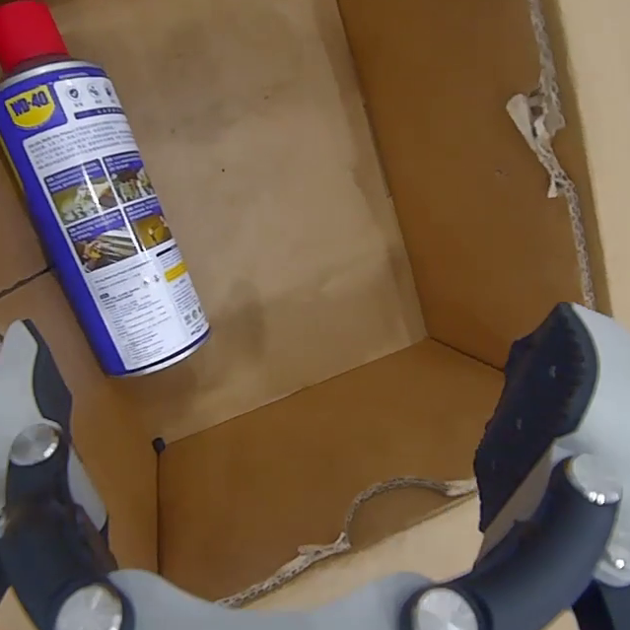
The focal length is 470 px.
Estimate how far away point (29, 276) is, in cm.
21.1
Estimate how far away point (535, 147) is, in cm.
19.2
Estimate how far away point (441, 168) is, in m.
0.269
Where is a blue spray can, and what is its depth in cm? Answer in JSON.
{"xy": [95, 192], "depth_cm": 22.7}
